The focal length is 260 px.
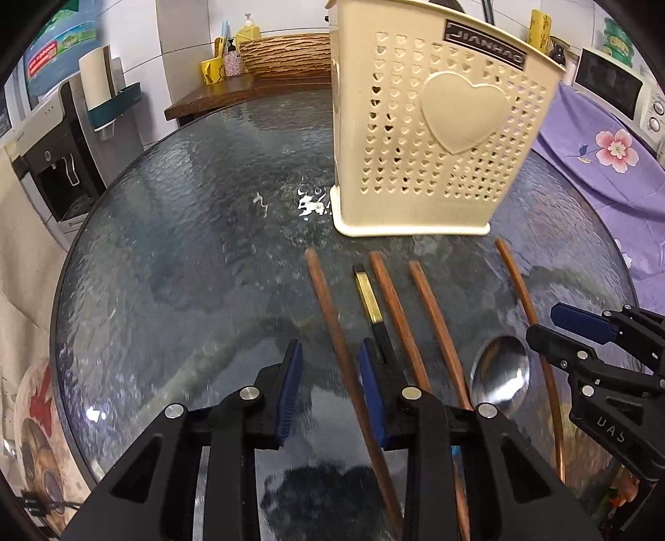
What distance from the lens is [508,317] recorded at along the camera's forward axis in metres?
0.143

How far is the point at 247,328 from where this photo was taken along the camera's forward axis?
0.138m

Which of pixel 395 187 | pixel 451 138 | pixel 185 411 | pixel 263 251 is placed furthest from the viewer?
pixel 263 251

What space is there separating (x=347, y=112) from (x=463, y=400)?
156 millimetres

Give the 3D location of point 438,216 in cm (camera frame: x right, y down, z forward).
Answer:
(7.7, -4.6, 17.0)

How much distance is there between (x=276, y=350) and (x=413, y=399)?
8.2cm

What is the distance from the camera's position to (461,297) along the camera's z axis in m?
0.152

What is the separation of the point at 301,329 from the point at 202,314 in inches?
2.50

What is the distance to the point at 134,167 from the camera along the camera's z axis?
0.268 metres

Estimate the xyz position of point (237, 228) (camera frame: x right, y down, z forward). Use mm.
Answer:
(-74, -40, 185)

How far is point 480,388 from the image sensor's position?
10.1cm

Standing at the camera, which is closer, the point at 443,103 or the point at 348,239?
the point at 443,103

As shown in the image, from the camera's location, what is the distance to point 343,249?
17.3 cm

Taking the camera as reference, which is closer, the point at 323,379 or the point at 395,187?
the point at 323,379

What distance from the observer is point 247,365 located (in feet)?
0.414

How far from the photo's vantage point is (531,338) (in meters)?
0.122

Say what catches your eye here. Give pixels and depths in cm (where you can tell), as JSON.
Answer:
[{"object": "cream utensil holder", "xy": [437, 137], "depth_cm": 11.5}, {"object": "metal spoon", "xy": [501, 375], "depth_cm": 10.0}, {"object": "water dispenser", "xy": [54, 167]}, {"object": "wicker basket", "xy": [287, 54]}, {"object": "round glass table", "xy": [187, 271]}, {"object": "black-and-gold chopstick", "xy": [368, 296], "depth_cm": 14.3}]

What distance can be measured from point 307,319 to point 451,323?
86 mm
